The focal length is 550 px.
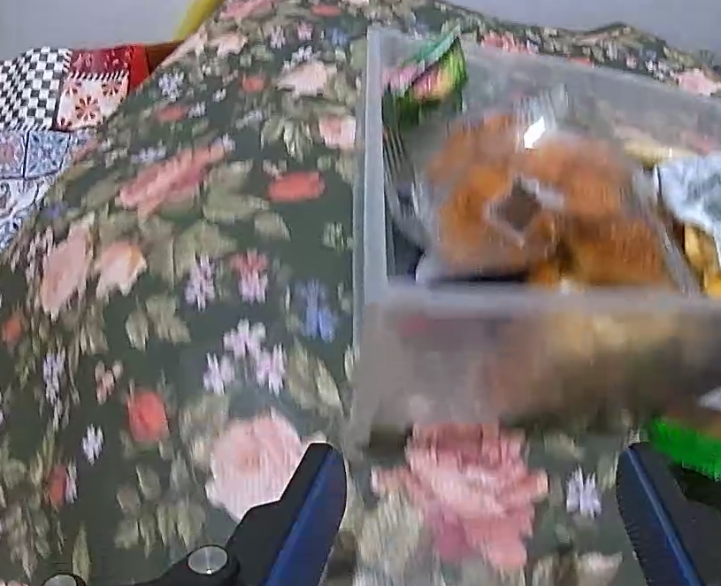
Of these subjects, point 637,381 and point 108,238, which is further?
point 108,238

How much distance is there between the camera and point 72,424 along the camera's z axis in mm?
191

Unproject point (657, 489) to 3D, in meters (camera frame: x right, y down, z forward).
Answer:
(0.053, 0.037, 0.085)

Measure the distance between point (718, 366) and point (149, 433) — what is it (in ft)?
0.673

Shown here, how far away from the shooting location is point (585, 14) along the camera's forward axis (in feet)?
4.228

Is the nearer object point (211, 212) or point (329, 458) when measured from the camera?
point (329, 458)

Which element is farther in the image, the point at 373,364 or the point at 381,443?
the point at 381,443

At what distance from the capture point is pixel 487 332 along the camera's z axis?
13.6cm

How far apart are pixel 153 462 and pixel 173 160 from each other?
0.186 m

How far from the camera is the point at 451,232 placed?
16.5 centimetres

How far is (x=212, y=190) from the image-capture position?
265 mm

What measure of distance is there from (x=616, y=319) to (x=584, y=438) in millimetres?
66

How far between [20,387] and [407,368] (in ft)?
0.711

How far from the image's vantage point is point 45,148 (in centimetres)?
67.4

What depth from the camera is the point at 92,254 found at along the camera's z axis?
9.85 inches

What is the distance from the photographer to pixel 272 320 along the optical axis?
0.212m

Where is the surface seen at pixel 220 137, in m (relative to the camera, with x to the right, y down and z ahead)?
(-0.084, -0.089, 0.303)

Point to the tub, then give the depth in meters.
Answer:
[571,354], 0.152 meters
